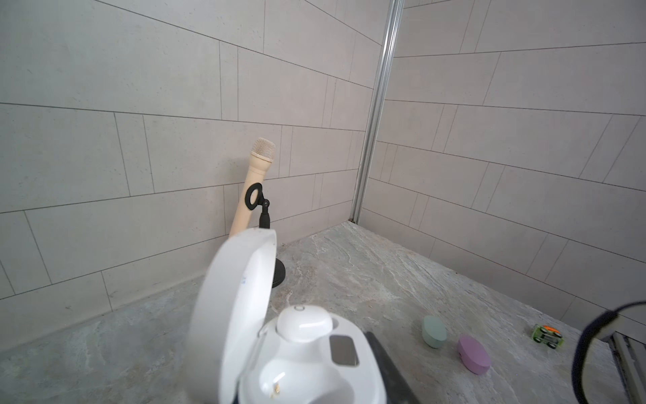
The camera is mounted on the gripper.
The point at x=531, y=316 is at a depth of 54.7 centimetres.
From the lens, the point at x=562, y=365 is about 43.6 centimetres away.
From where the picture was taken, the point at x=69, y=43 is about 30.3 centimetres away.
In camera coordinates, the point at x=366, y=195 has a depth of 92.5 centimetres.
